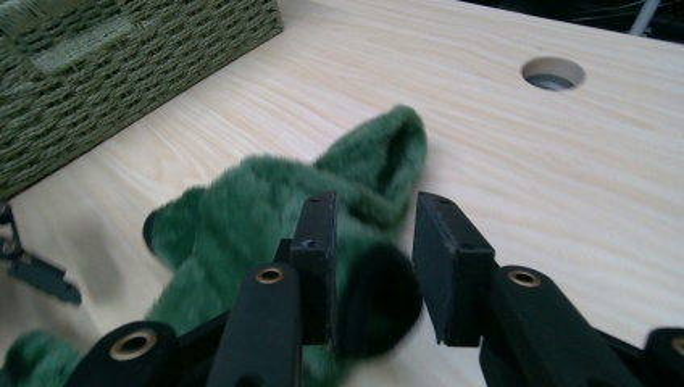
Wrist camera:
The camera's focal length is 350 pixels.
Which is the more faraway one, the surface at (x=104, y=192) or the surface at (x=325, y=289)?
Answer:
surface at (x=104, y=192)
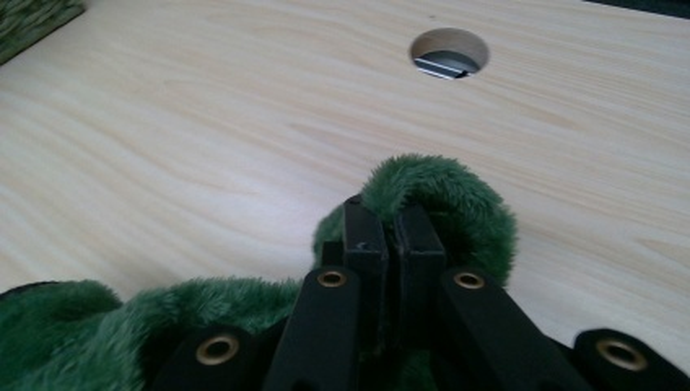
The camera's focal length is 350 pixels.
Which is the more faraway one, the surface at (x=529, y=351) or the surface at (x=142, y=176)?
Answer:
surface at (x=142, y=176)
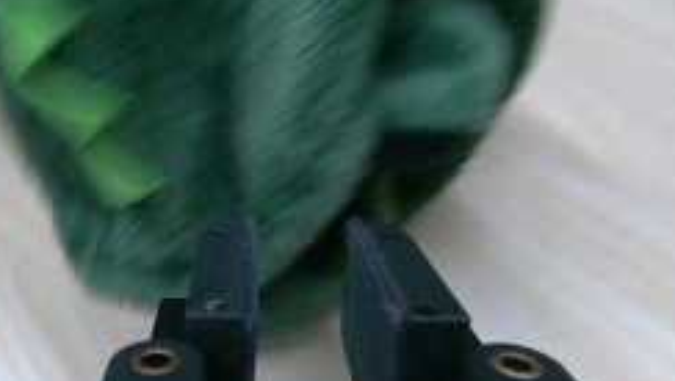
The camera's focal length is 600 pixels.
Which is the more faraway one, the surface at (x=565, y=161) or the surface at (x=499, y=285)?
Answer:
surface at (x=565, y=161)
